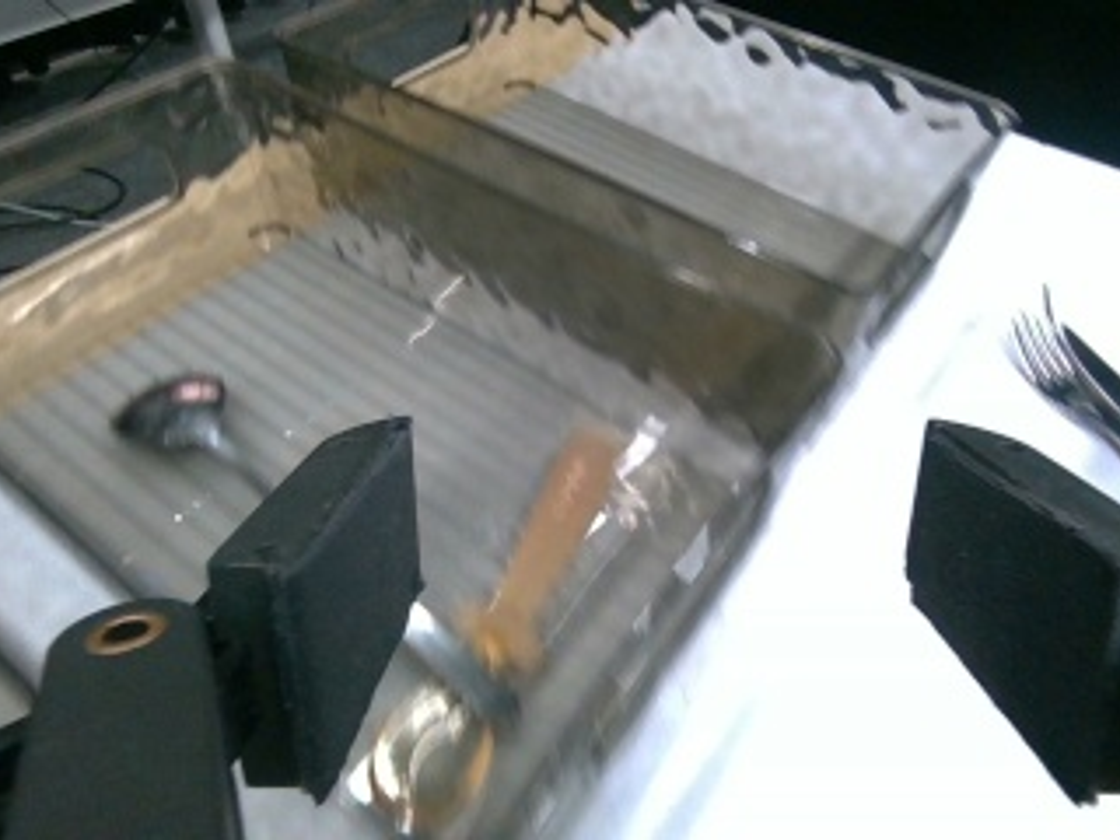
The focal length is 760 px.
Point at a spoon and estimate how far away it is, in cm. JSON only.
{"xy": [169, 418], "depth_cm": 25.9}
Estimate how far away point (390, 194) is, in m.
0.275
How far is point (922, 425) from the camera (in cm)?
28.9
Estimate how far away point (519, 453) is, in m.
0.266
